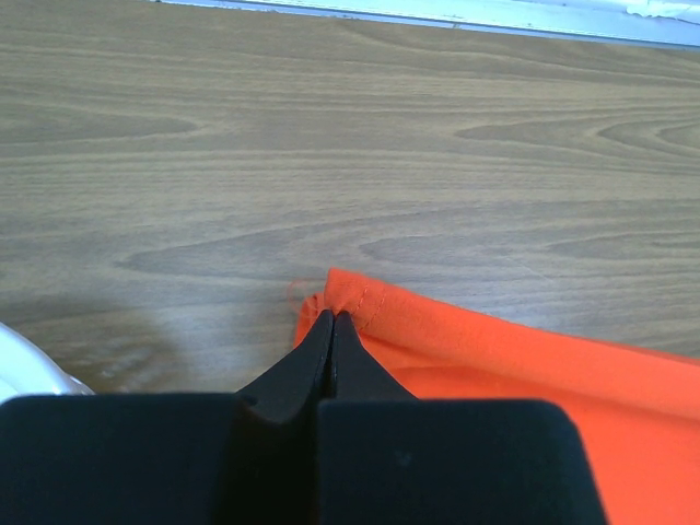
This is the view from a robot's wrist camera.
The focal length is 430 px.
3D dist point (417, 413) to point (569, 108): 299 mm
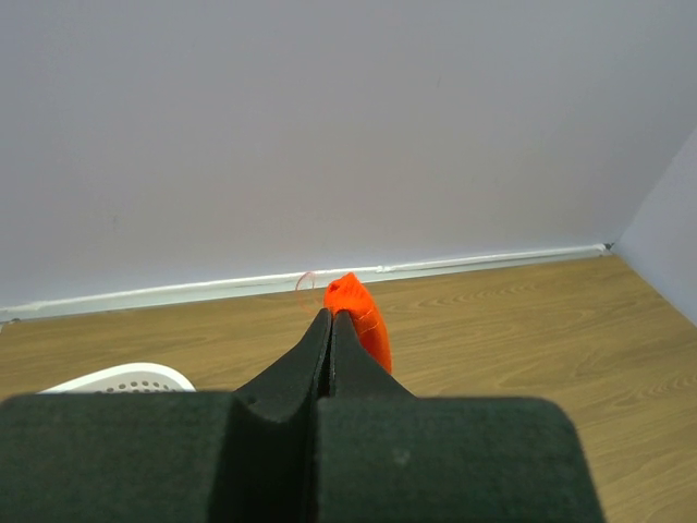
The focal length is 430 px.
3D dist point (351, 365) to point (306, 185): 553 mm
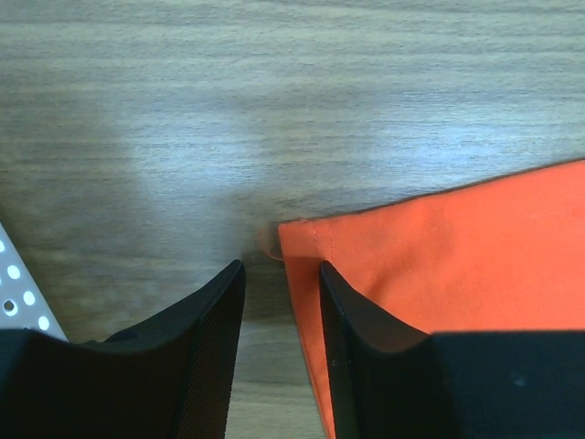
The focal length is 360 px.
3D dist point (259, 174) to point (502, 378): 125 mm
